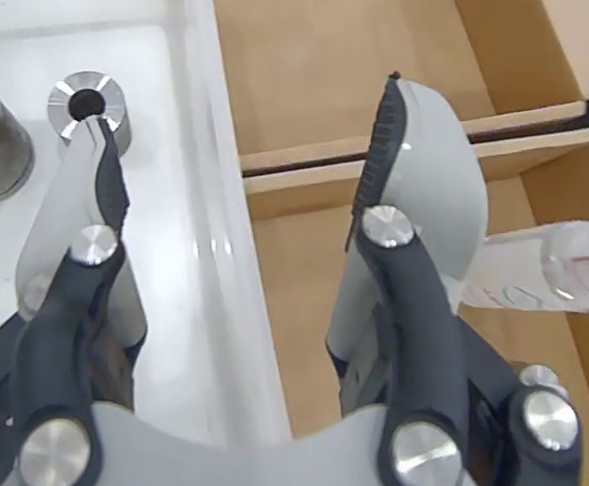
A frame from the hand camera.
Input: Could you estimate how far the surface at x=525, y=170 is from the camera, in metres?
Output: About 0.330 m.
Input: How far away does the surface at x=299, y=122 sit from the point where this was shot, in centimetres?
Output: I'd estimate 30.7 cm.
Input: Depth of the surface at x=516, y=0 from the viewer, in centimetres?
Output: 29.6 cm, roughly.
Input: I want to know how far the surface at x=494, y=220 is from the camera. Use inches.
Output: That's 13.0 in.
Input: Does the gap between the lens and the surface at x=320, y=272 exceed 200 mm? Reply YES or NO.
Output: YES
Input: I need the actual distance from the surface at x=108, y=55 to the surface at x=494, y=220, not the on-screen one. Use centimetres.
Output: Around 26.7 cm.
